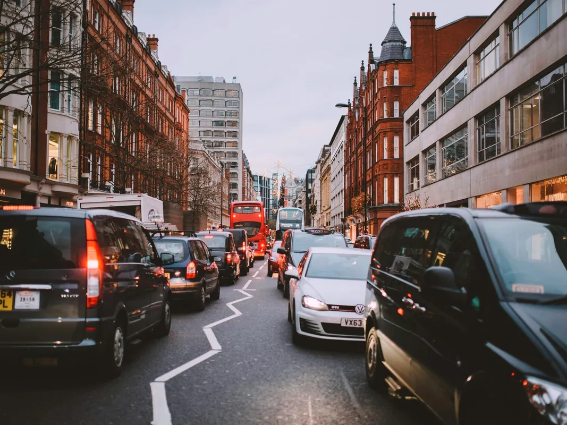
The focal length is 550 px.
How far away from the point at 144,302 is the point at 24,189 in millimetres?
21797

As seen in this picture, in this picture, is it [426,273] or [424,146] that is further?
[424,146]

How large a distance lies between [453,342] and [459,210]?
107 centimetres

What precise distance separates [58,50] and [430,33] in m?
40.1

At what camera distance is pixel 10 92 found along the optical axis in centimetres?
1242

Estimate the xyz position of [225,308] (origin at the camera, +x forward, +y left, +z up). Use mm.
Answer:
(12729, 1350, -2233)

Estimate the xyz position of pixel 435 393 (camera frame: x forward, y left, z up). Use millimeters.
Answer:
(3744, -1030, -1231)

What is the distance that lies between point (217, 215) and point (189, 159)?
18104 millimetres

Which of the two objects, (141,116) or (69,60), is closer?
(69,60)

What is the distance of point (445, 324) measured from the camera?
145 inches

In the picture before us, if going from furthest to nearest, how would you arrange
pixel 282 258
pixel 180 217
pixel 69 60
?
1. pixel 180 217
2. pixel 282 258
3. pixel 69 60

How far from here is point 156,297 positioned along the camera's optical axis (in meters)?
7.93

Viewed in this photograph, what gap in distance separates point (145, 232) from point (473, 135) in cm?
2378

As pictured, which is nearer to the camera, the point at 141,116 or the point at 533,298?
the point at 533,298

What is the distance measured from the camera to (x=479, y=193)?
1075 inches

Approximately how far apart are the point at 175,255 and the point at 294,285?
3.61m

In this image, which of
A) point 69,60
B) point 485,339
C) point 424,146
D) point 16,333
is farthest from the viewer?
point 424,146

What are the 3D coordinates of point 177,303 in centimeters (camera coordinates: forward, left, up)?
(1313, 255, -219)

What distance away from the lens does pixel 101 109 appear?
34.0 meters

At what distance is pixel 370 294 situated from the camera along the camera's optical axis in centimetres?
605

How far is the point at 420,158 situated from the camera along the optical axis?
40.2 metres

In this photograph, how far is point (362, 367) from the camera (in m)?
6.87

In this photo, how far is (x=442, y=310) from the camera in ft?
12.4
